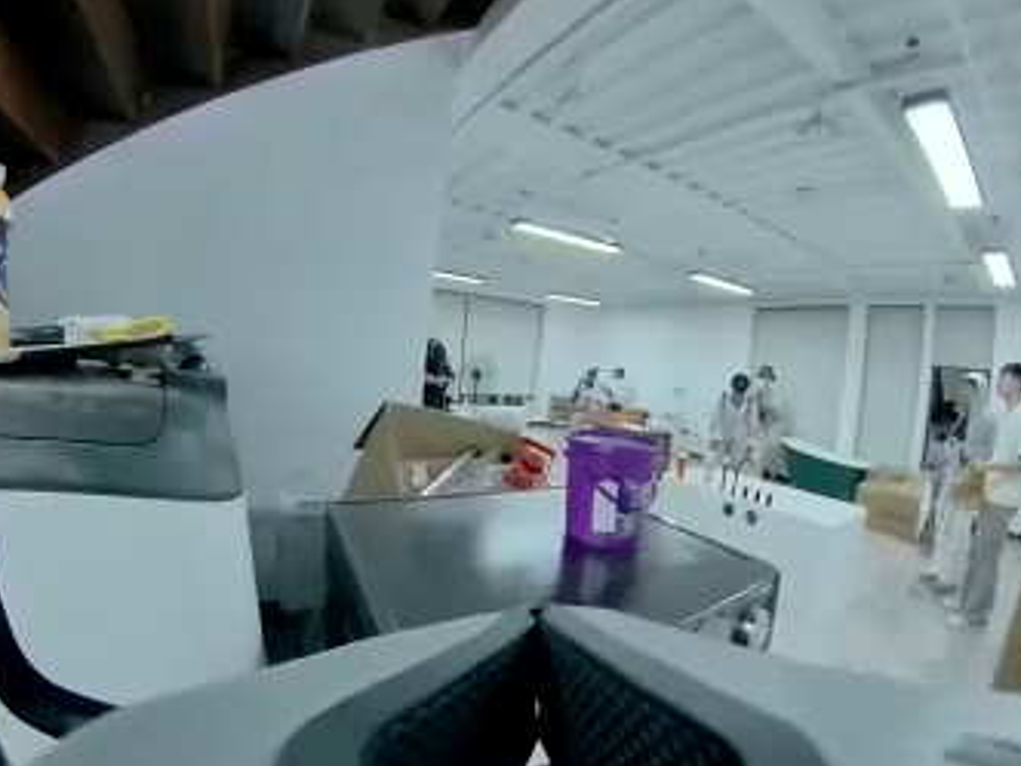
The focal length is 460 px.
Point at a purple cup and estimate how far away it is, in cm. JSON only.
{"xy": [607, 466], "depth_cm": 72.5}
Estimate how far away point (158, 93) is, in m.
1.082
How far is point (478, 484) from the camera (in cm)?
133.8
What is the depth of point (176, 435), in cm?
39.7
